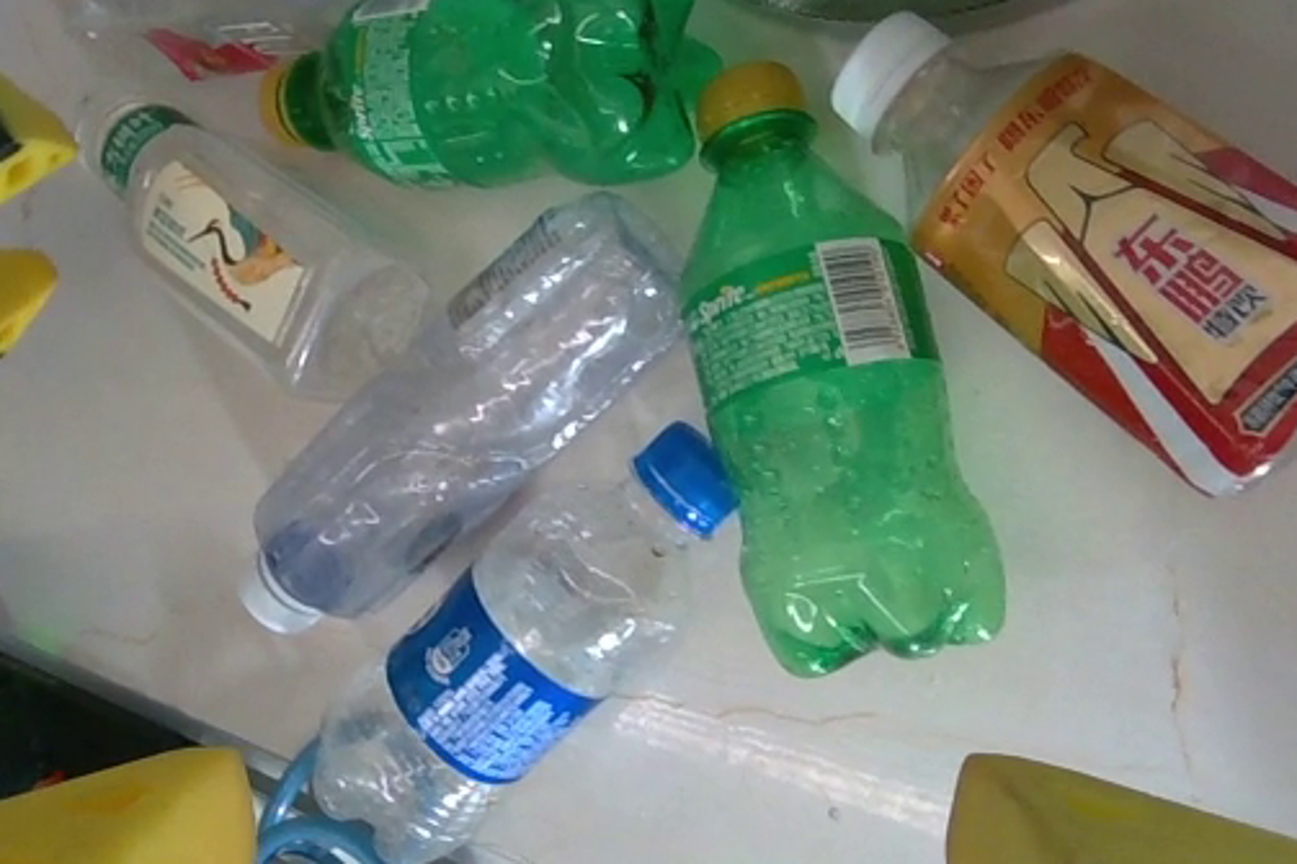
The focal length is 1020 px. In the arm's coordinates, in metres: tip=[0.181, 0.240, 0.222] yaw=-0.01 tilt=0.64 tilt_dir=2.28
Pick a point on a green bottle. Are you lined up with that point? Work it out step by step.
Green bottle: pixel (870, 550)
Spot straight below the gripper: (889, 594)
Offset right in the image ≈ -0.004 m
Offset up in the image ≈ 0.010 m
Image right, in the arm's axes = (cos(yaw), sin(yaw)) = (cos(-0.01), sin(-0.01)) = (1.000, -0.010)
Image up, in the arm's axes = (-sin(yaw), cos(yaw)) = (0.010, 1.000)
Move = offset right × image right + offset up × image up = -0.004 × (1.000, -0.010) + 0.010 × (0.010, 1.000) = (-0.004, 0.010) m
Goal = tip + move = (0.181, 0.240) + (-0.004, 0.010) = (0.177, 0.250) m
Length of the move = √((-0.004)² + 0.010²) = 0.011 m
Lined up (within 0.02 m)? 0.011 < 0.02, so yes
